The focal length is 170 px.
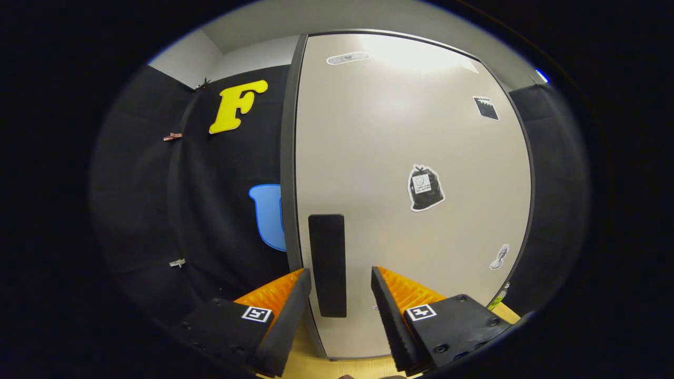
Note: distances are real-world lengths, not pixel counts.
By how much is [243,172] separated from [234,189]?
0.272 feet

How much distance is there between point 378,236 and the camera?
0.588ft

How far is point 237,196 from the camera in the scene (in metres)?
0.583

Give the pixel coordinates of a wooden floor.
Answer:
[316, 366]

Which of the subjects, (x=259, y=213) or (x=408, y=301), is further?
(x=259, y=213)

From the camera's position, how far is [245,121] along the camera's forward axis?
1.907 ft

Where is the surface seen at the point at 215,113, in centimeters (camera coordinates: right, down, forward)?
(-59.5, -44.5, 55.4)

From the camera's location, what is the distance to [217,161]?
56.8 centimetres

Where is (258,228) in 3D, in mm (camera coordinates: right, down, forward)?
(-311, 139, 587)

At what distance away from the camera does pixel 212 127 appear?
0.557 meters

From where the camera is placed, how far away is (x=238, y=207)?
58.3 cm

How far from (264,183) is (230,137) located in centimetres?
29.5

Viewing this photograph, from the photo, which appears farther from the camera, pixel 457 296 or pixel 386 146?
pixel 386 146

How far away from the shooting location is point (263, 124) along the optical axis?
594 millimetres

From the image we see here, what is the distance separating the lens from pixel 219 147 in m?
0.567

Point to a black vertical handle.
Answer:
(327, 265)

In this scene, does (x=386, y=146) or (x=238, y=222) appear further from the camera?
(x=238, y=222)

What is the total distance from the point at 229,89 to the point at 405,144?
0.912m

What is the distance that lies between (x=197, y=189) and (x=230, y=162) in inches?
8.13
